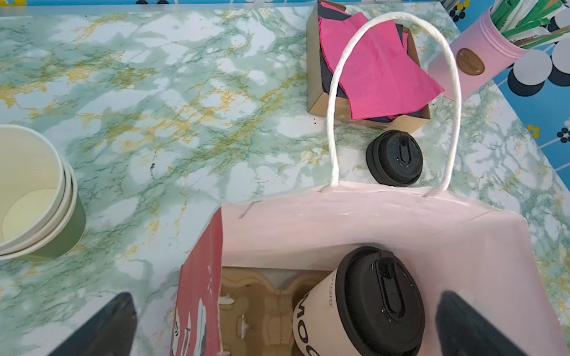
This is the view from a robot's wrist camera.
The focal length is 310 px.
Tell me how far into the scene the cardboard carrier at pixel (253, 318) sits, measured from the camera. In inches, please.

Approximately 14.4 inches

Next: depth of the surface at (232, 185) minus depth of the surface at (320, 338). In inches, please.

Approximately 4.9 inches

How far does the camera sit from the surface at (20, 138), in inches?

Approximately 9.4 inches

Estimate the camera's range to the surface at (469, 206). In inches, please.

Approximately 8.1 inches

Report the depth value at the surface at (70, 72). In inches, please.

Approximately 15.8 inches

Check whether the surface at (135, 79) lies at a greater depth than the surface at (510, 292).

Yep

